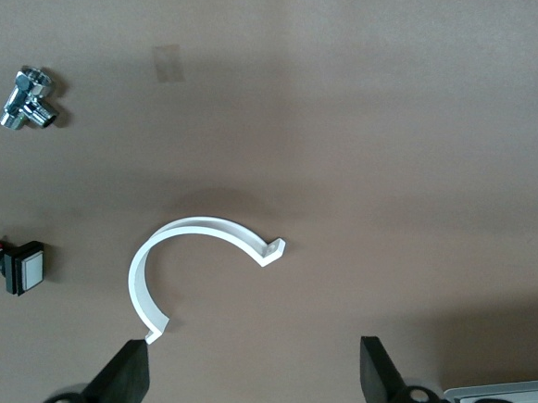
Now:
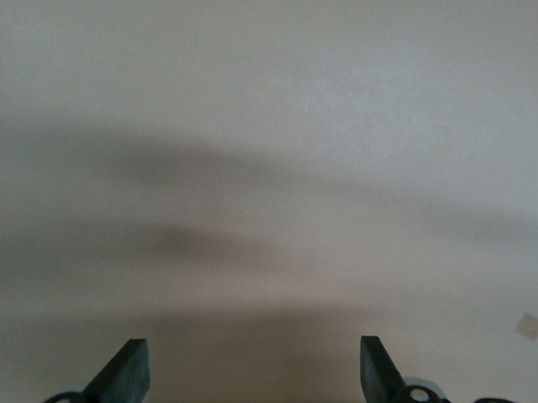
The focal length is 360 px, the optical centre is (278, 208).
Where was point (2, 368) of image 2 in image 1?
[323, 354]
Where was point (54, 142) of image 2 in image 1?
[373, 175]
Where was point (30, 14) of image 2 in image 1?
[356, 65]
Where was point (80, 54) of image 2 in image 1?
[400, 92]
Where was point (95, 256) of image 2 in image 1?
[404, 265]
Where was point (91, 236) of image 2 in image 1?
[401, 250]
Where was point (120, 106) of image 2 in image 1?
[436, 134]
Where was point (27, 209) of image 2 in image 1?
[347, 235]
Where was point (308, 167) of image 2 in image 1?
out of view
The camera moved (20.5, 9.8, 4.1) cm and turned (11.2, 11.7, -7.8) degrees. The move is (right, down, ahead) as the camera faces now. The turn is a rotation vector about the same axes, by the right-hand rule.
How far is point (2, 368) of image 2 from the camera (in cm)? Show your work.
Same point in image 1: (323, 354)
Lens distortion: small
With the camera's turn undone = (323, 354) rotated by (-11.2, -11.7, 7.8) degrees = (222, 445)
Disparity in x = 222 - 2 = 220 px
Pixels from centre = 222 - 278 = -56 px
Depth = (focal length * move right - pixels from centre * move ahead) / disparity = (360 * 20.5 - (-56) * 4.1) / 220 = (7380 - (-229.6)) / 220 = 7609.6 / 220 = 34.6 cm
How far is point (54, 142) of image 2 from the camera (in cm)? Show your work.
Same point in image 1: (373, 175)
Lens distortion: small
With the camera's turn undone = (373, 175) rotated by (-11.2, -11.7, 7.8) degrees = (296, 253)
Disparity in x = 296 - 54 = 242 px
Pixels from centre = 296 - 278 = 18 px
Depth = (focal length * move right - pixels from centre * move ahead) / disparity = (360 * 20.5 - 18 * 4.1) / 242 = (7380 - 73.8) / 242 = 7306.2 / 242 = 30.2 cm
